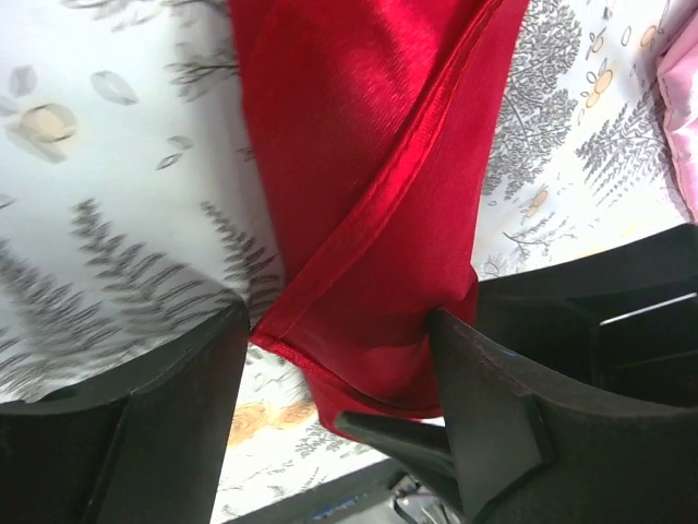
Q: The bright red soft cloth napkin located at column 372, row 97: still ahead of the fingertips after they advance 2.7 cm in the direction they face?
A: no
